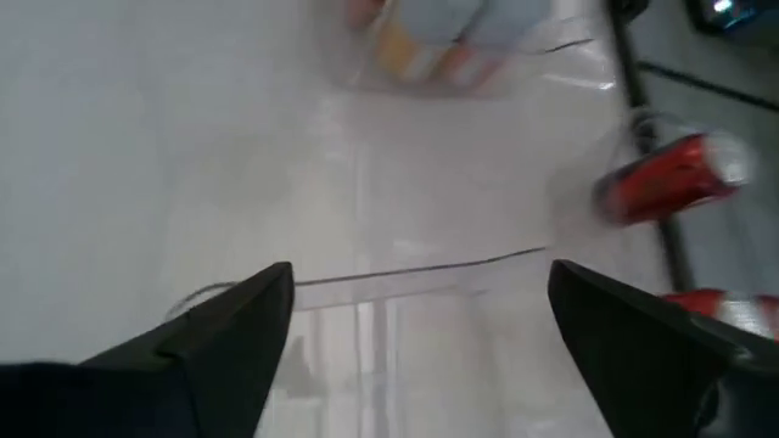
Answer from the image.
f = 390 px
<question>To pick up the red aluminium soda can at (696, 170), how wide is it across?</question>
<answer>~65mm</answer>
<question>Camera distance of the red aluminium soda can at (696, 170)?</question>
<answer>~356mm</answer>
